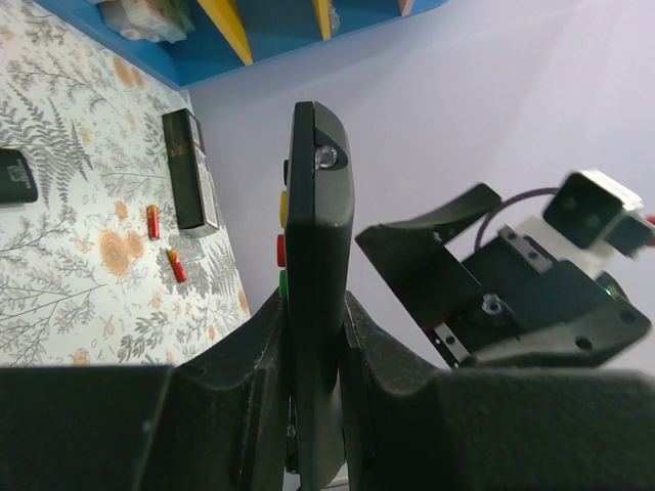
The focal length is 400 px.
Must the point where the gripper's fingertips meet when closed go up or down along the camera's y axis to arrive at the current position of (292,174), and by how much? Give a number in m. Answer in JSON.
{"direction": "up", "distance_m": 0.033}

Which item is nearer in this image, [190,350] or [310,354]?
[310,354]

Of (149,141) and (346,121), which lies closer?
(149,141)

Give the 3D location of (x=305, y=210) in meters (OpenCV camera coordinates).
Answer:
(-0.003, -0.007, 0.073)

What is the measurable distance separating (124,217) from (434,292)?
0.328 m

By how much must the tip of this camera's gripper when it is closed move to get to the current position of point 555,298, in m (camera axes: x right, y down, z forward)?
(0.146, 0.012, 0.095)

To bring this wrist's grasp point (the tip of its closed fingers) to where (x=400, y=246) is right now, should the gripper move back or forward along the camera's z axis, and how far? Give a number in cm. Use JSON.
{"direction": "forward", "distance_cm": 9.9}

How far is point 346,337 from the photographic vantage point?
0.096 meters

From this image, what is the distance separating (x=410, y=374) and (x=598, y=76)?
889 mm

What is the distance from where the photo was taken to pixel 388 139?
0.767m

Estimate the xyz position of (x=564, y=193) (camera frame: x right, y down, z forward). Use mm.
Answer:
(163, -37, 265)

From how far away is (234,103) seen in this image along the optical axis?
78.2cm

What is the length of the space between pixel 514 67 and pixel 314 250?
2.717 feet

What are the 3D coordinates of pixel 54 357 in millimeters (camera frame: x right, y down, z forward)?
(-189, 77, 284)

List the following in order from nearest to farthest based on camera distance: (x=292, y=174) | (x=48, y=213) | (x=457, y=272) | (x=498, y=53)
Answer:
(x=292, y=174)
(x=457, y=272)
(x=48, y=213)
(x=498, y=53)

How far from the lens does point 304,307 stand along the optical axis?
0.281 feet

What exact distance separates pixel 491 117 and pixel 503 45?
0.132 metres

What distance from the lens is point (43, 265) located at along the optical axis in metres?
0.295

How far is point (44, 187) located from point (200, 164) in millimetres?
278

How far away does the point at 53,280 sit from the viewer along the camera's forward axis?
0.990ft

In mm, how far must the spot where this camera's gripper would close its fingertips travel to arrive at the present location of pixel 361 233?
84

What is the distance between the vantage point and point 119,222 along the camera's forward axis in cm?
40.9

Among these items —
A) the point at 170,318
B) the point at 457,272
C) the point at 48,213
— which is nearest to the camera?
the point at 457,272

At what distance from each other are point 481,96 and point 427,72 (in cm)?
11.1

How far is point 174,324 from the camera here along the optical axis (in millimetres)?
467

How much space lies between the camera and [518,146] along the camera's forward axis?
74.8 cm

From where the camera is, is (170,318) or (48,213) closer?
(48,213)
